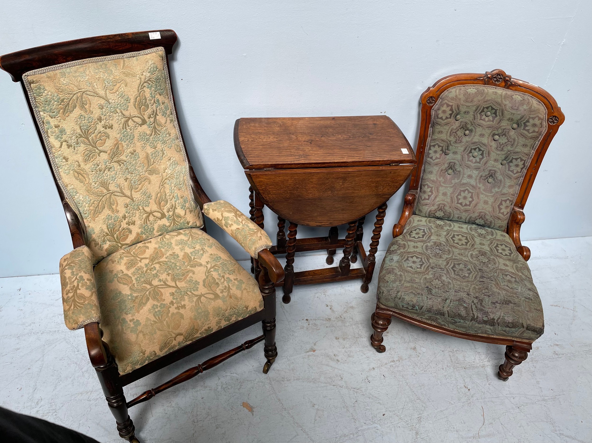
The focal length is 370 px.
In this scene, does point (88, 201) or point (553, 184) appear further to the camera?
point (553, 184)

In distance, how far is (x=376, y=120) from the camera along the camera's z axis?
1803 millimetres

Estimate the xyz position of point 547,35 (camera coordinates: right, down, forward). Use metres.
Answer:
(1.19, -0.88, 1.76)

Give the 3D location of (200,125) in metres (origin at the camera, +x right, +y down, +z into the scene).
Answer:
(-0.45, -0.46, 1.77)

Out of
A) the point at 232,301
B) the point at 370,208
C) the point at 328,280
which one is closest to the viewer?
the point at 232,301

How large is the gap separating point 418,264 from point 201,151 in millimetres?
1164

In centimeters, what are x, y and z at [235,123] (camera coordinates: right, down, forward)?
(-27, -45, 170)

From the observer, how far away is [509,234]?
1878 millimetres

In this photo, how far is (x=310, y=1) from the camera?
1.56 metres

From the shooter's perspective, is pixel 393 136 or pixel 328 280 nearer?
pixel 393 136

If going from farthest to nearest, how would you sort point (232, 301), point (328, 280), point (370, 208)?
point (328, 280) → point (370, 208) → point (232, 301)

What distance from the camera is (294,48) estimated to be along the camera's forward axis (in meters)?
1.66

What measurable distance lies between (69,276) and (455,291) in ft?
4.74

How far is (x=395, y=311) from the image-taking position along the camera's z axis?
5.43 ft

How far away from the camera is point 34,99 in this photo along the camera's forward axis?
129cm

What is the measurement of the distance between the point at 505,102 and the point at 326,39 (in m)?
0.86

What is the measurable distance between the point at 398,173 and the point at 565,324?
1.34m

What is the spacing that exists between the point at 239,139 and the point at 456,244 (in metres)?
1.12

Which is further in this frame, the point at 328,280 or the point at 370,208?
the point at 328,280

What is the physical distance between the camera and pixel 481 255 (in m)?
1.72

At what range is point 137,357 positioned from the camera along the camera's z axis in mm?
1223

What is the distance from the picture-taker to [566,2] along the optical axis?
1.68 m

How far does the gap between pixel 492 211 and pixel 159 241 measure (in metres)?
1.58
